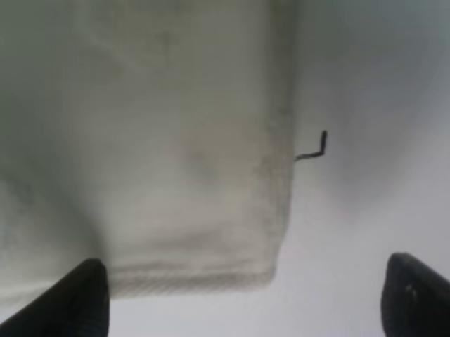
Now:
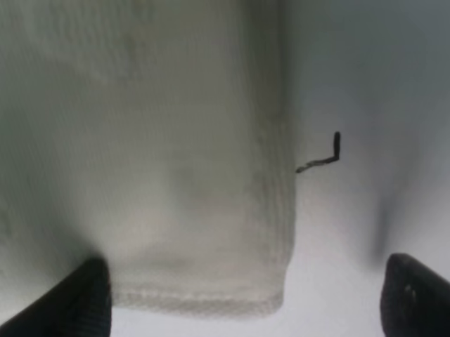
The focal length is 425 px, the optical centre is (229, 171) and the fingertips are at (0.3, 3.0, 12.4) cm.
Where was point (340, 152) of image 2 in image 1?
[326, 148]
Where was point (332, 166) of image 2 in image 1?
[318, 159]
